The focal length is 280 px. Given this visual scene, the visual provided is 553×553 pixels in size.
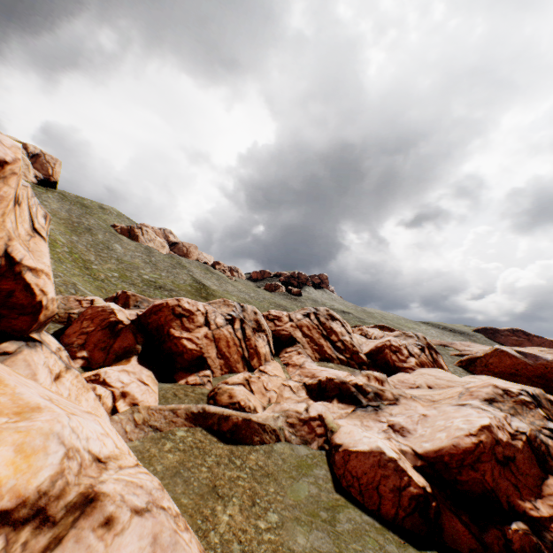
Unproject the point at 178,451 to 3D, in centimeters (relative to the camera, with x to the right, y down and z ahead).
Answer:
(-567, 1017, 1640)

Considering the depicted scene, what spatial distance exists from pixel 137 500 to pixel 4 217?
1154 centimetres

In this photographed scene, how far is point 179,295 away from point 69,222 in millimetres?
37191

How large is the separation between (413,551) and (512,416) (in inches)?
478

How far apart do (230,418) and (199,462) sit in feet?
11.8

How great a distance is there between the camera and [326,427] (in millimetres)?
20428

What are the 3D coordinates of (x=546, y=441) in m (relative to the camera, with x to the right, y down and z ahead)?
(16.60, 10.21, 17.31)

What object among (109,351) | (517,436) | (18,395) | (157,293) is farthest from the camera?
(157,293)

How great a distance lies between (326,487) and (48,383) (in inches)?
607

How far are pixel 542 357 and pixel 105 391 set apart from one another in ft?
194

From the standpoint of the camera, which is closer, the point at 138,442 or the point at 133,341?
the point at 138,442

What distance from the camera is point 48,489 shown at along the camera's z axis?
6706 millimetres

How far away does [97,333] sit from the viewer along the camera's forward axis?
25.0 metres

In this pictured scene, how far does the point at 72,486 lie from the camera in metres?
7.17

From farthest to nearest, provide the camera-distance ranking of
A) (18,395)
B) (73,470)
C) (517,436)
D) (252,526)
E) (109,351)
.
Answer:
(109,351), (517,436), (252,526), (18,395), (73,470)

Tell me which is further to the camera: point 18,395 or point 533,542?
point 533,542

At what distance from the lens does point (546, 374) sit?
43513mm

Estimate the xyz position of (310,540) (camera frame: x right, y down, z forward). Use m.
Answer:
(1.51, 11.76, 12.59)

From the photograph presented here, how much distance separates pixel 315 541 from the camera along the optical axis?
12554 mm

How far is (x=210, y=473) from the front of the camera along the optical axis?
15.3 m

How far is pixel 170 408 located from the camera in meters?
19.3

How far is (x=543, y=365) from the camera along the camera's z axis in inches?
1718

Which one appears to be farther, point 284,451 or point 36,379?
point 284,451
